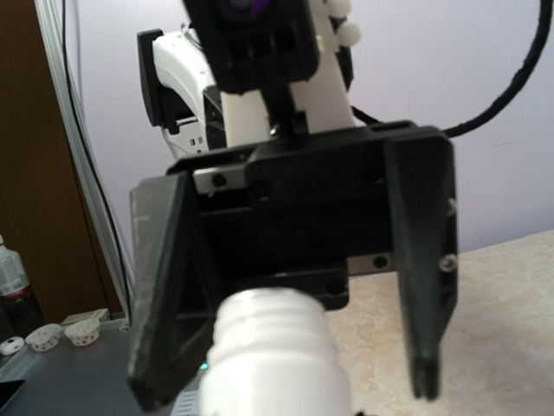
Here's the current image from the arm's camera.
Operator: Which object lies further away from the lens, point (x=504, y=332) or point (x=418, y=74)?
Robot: Point (x=418, y=74) lies farther out.
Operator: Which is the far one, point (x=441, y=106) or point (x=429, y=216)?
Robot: The more distant is point (x=441, y=106).
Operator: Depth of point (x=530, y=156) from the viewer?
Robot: 79.5 centimetres.
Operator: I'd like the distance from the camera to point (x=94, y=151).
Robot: About 80.2 centimetres from the camera.
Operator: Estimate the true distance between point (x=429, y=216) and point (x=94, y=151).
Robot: It comes to 79.4 centimetres.
